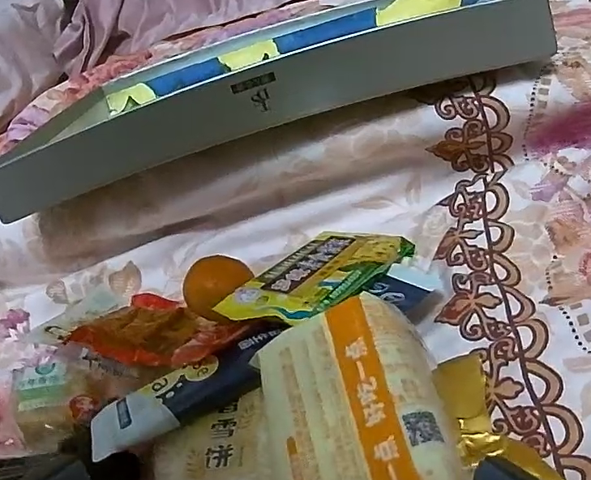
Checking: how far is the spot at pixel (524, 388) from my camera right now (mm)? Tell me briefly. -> The camera sees the spot at pixel (524, 388) at a depth of 232 millimeters.
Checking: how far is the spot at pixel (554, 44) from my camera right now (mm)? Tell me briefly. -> The camera sees the spot at pixel (554, 44) at a depth of 296 millimeters.
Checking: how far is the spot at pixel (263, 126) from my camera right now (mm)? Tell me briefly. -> The camera sees the spot at pixel (263, 126) at a depth of 322 millimeters.
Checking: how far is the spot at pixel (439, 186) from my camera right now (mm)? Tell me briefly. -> The camera sees the spot at pixel (439, 186) at a depth of 362 millimeters.
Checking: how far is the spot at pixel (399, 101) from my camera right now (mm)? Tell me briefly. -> The camera sees the spot at pixel (399, 101) at a depth of 330 millimeters.
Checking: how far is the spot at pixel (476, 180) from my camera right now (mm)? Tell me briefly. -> The camera sees the spot at pixel (476, 180) at a depth of 344 millimeters.
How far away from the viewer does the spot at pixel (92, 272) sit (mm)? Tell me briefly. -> The estimated depth of the spot at pixel (92, 272) from the camera is 397 millimeters.
